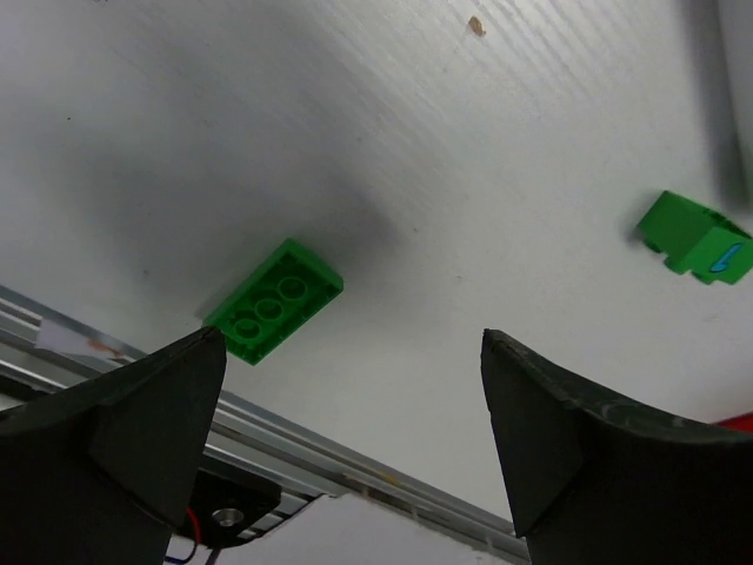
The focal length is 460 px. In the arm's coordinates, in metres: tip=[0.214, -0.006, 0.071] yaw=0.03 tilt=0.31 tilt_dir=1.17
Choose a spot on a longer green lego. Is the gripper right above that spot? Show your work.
Longer green lego: pixel (294, 283)
Going straight down, the gripper lands at: (337, 244)
Error right in the image ≈ -0.019 m
Error up in the image ≈ -0.015 m
Image right, in the arm's axes = (cos(yaw), sin(yaw)) = (cos(0.03), sin(0.03)) = (1.000, 0.030)
Image up, in the arm's axes = (-sin(yaw), cos(yaw)) = (-0.030, 1.000)
Move = error right * image right + error up * image up = -0.019 * (1.000, 0.030) + (-0.015) * (-0.030, 1.000) = (-0.019, -0.016) m
New position = tip + move = (0.214, -0.006) + (-0.019, -0.016) = (0.195, -0.022) m
Distance to move = sqrt((-0.019)^2 + (-0.016)^2) = 0.025 m
Lined up (within 0.02 m)? 0.025 >= 0.02, so no
